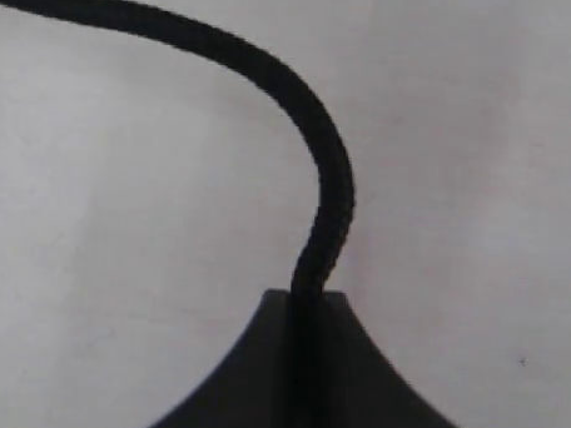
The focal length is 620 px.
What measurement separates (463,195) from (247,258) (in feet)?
0.24

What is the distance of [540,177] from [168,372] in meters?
0.14

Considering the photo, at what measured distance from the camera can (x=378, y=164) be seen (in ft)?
0.64

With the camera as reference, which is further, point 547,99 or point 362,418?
point 547,99

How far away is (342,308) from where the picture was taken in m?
0.11

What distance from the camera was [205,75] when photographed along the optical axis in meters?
0.19

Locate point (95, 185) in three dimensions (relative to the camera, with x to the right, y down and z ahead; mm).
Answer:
(-57, -9, 185)

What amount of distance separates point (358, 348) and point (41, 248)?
0.12 meters

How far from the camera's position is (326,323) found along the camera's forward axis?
102 mm

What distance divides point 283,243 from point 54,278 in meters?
0.07

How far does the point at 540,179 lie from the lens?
0.20 metres

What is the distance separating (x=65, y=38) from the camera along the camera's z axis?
0.18 metres

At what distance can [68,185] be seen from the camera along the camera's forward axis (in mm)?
184

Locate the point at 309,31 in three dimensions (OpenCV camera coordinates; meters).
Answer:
(0.008, -0.056, 0.188)

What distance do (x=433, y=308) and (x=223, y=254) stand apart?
2.81 inches

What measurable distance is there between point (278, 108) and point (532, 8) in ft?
0.29

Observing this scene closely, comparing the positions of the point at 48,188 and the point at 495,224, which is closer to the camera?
the point at 48,188

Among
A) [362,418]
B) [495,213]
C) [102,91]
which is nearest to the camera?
[362,418]

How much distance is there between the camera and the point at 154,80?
18.4 centimetres

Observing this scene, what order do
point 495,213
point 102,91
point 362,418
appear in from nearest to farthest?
point 362,418 < point 102,91 < point 495,213

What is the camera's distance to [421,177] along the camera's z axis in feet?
0.65

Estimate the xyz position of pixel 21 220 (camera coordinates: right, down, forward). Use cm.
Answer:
(-7.8, 0.2, 18.4)

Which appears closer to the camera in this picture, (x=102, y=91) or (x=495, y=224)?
(x=102, y=91)
